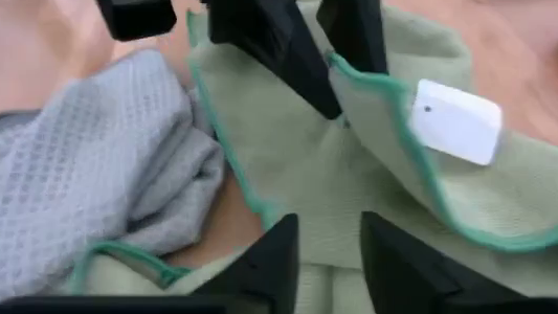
Is point (135,176) less than 10 centimetres out from the lens? Return a boolean.
False
Point (14,58) is how far from point (30,41), in centimeters? Say it as you would aloud.
Three centimetres
Tell me which of point (197,166) and point (493,8) is more distant from the lens.
Point (493,8)
I'd like the distance from the camera to point (377,250). In centimeters, please. Say it as you would aloud.
Eight centimetres
Where along the depth axis is point (14,58), counting from the camera, in centimeters? Say it as you would aloud.
Thirty-four centimetres
